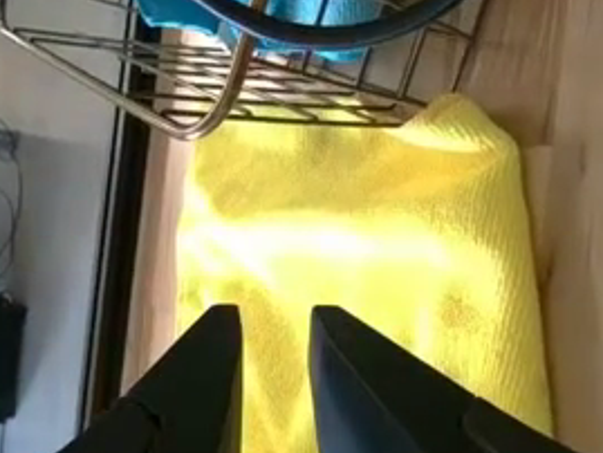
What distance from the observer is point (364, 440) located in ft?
0.264

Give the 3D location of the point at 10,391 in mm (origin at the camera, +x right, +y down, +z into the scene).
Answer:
(-1132, 640, 2713)

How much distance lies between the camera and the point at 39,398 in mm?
2584

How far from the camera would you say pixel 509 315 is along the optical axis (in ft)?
0.823

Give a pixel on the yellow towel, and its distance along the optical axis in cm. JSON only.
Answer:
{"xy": [393, 254], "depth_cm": 29.1}

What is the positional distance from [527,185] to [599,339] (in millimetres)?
57

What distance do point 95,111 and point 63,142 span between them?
261 millimetres

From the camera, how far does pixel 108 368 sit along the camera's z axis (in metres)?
0.469

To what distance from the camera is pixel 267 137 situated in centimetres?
36.6

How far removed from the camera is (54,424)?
2.468 metres

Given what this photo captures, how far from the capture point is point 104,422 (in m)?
0.068

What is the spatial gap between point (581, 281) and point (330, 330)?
0.170 metres

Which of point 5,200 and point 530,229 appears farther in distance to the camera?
point 5,200

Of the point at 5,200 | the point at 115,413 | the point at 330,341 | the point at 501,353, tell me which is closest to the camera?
the point at 115,413

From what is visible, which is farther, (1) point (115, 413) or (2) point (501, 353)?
(2) point (501, 353)

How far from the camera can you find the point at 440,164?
27.7 centimetres

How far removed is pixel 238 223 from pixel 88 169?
7.261ft

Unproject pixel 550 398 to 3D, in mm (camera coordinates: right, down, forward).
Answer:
(80, 56, 248)
